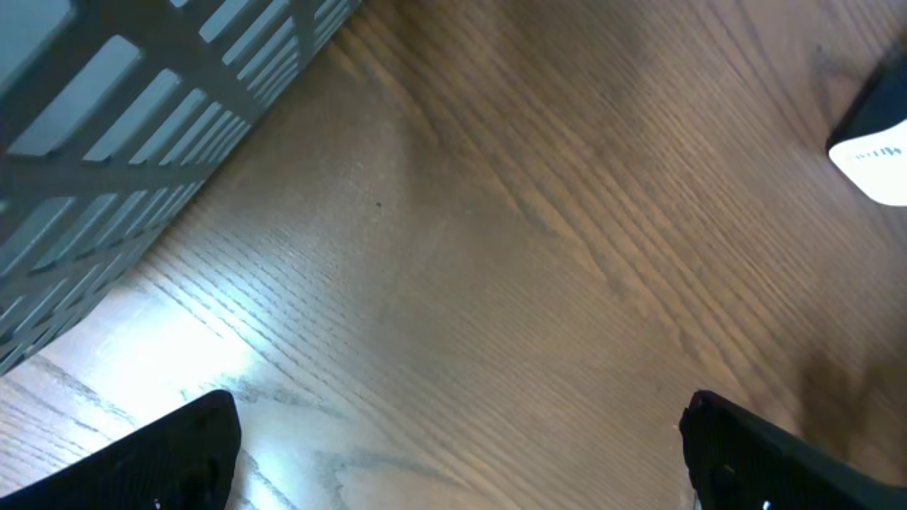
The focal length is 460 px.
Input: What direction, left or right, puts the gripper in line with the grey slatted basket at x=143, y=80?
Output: left
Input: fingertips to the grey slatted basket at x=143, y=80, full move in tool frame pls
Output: 7.5 centimeters left, 6.2 centimeters up, 4.7 centimeters forward
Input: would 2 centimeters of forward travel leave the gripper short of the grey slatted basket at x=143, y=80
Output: yes
